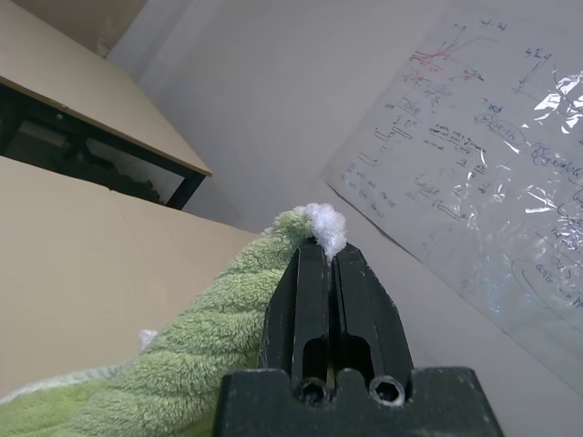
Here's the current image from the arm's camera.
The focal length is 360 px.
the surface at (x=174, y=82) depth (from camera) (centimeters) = 251.8
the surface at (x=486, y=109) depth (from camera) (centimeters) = 138.5
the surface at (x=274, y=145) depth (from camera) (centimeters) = 192.2
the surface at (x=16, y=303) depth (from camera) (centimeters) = 38.9
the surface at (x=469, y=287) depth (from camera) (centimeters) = 129.5
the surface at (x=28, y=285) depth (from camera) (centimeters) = 41.9
